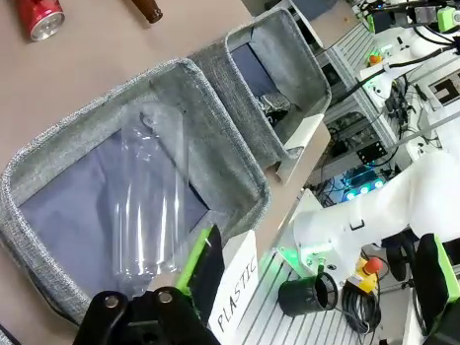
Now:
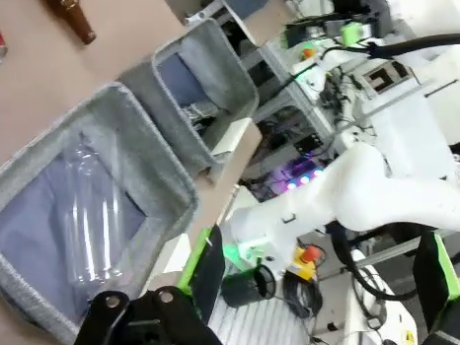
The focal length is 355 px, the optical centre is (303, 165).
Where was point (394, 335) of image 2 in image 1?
hidden
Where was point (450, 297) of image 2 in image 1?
on the gripper
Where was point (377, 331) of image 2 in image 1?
hidden
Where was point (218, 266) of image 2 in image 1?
on the gripper
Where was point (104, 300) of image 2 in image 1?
on the gripper
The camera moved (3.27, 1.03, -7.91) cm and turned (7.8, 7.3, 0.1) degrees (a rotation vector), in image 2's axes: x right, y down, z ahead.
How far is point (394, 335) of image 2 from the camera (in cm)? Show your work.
Match in image 1: hidden, so can't triangulate
Depth ≈ 117.8 cm
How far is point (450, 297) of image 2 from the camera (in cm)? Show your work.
Match in image 1: it moves with the camera, so can't triangulate
Depth ≈ 9.9 cm
